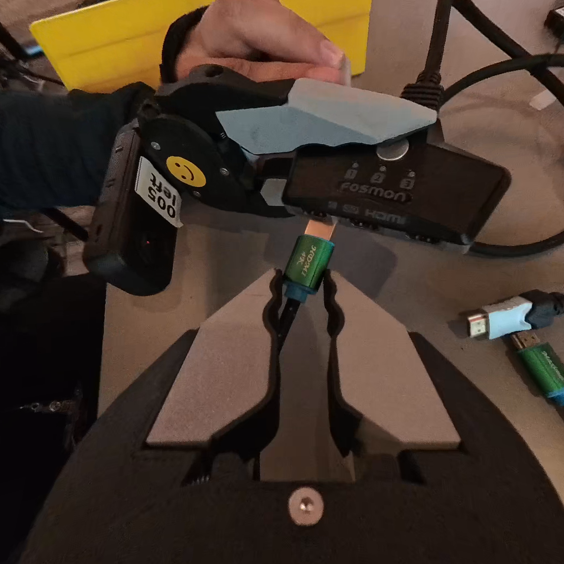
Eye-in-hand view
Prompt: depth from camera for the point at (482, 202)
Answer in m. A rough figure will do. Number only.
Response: 0.11

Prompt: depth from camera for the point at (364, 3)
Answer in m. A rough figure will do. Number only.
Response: 0.26

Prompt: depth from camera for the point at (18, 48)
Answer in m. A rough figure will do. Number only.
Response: 2.32

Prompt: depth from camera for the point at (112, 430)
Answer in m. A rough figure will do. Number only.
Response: 0.07

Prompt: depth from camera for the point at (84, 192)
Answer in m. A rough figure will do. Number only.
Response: 0.30

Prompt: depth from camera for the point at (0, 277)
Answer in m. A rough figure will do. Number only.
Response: 1.32

